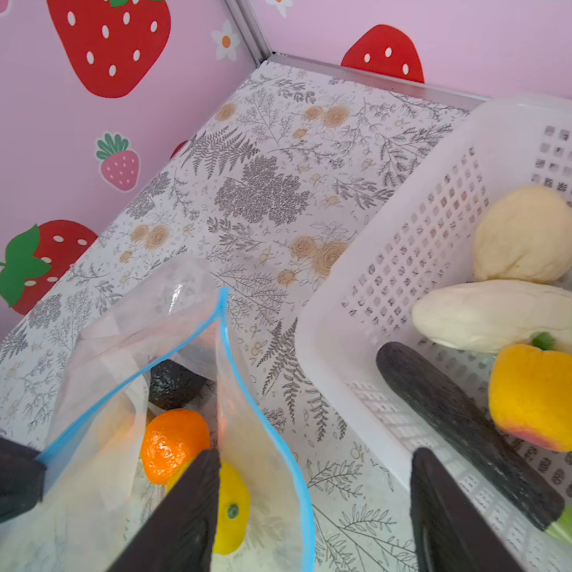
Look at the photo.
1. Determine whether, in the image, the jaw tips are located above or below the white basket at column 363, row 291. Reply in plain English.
In the image, the jaw tips are below the white basket at column 363, row 291.
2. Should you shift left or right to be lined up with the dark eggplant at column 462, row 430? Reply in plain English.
Right.
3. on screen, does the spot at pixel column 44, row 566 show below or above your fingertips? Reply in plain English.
In the image, the spot at pixel column 44, row 566 is below the fingertips.
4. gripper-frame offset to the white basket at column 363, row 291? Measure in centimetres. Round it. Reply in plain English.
It's 4 centimetres to the right, 6 centimetres down and 18 centimetres forward.
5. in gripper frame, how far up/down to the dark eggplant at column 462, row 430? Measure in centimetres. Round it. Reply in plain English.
Go 13 centimetres down.
